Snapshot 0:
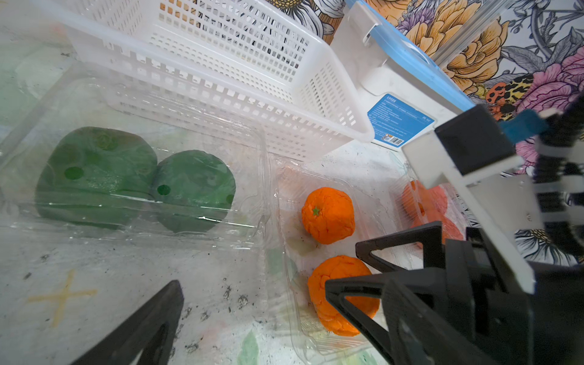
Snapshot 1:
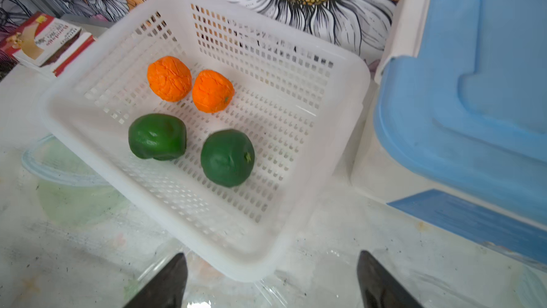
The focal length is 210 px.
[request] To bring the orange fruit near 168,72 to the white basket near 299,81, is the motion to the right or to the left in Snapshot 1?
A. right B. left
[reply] A. right
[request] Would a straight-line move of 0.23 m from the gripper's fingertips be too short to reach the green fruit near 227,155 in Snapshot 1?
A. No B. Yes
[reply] A. No
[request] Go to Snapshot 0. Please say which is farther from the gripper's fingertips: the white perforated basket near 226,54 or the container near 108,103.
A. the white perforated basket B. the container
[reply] A. the white perforated basket
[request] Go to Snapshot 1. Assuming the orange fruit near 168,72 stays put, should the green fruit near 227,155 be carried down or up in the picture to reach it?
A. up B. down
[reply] A. up
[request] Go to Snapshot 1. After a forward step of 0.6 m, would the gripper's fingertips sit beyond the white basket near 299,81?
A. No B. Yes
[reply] B. Yes
